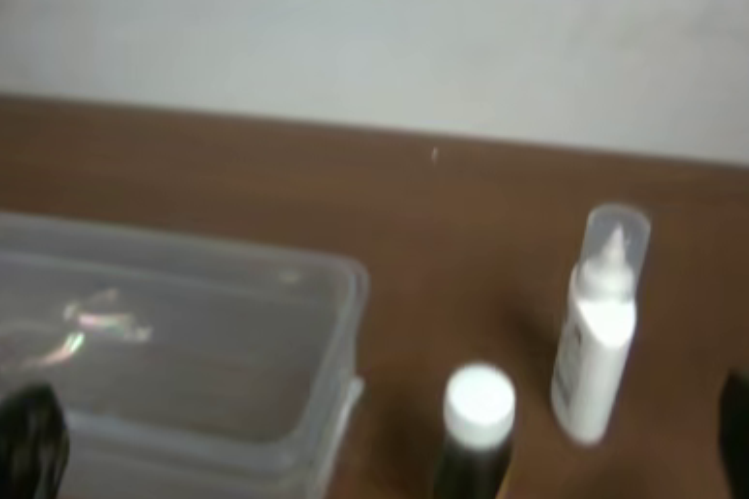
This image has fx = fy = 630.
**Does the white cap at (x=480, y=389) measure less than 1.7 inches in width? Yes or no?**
yes

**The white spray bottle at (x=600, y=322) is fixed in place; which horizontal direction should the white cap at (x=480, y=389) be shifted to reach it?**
right

